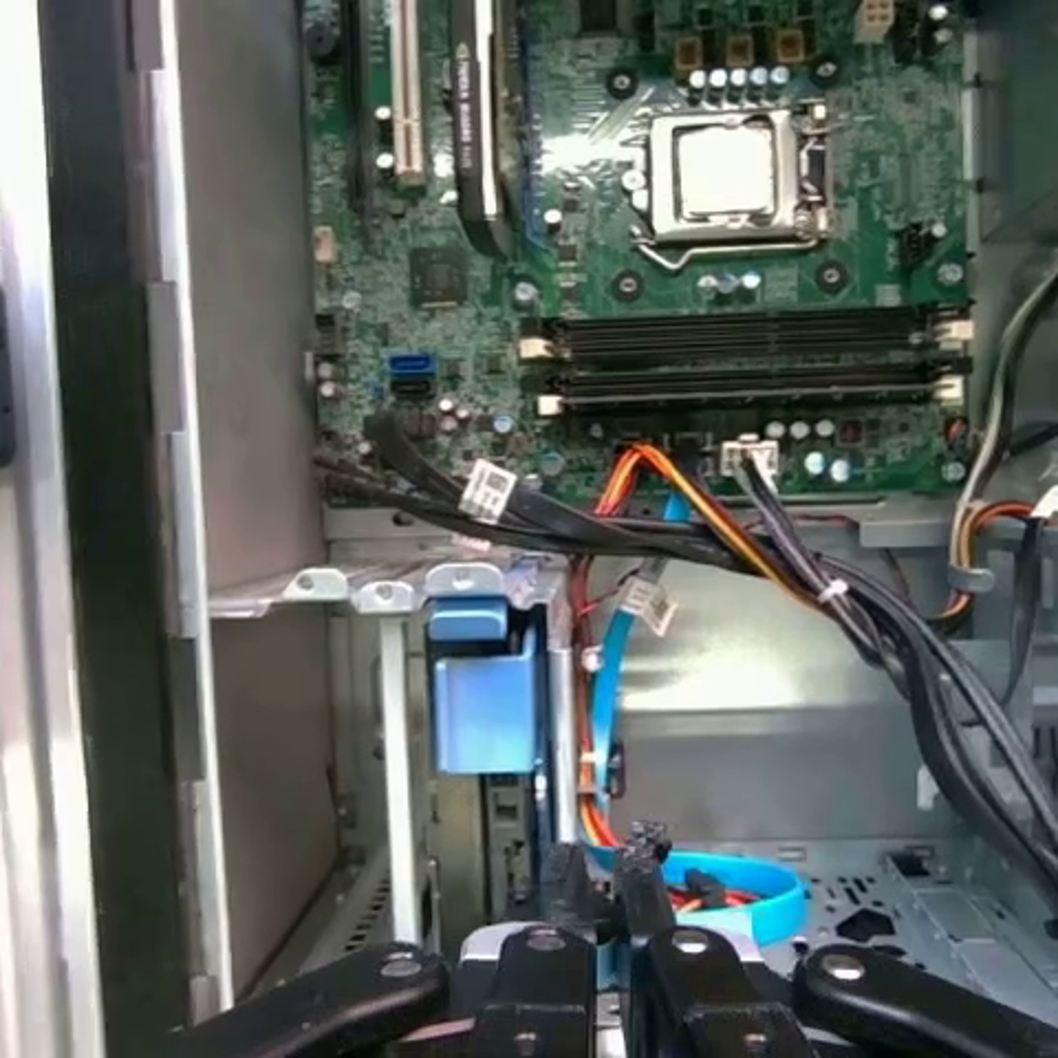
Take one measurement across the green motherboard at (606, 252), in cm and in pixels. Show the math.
Physical span ~ 24.2 cm
Endpoints: (314, 252), (964, 252)
Span in the image = 964 - 314 = 650 px
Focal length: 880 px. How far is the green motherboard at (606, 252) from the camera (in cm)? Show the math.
Distance = focal length * physical span / span in the image = 880 * 24.2 / 650 = 32.8 cm
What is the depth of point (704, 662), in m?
0.351
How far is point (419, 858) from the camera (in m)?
0.205
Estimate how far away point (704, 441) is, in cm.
31.4
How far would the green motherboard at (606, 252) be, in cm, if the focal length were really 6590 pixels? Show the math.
Distance = focal length * physical span / span in the image = 6590 * 24.2 / 650 = 245.4 cm
